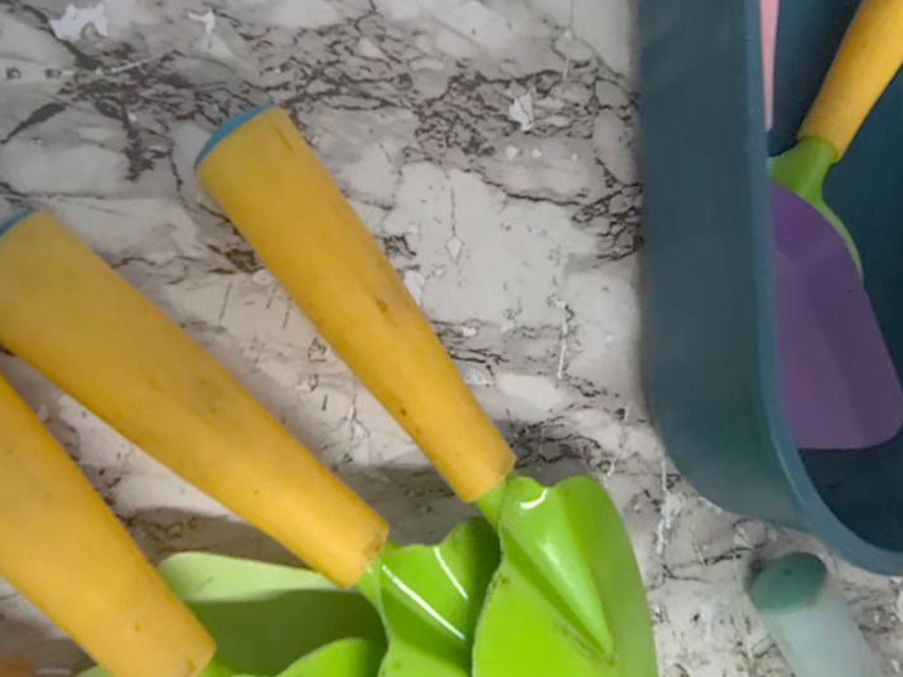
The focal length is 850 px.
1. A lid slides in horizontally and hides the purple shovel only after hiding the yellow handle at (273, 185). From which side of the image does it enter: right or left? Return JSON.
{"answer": "left"}
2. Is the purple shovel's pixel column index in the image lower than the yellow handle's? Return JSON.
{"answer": "no"}
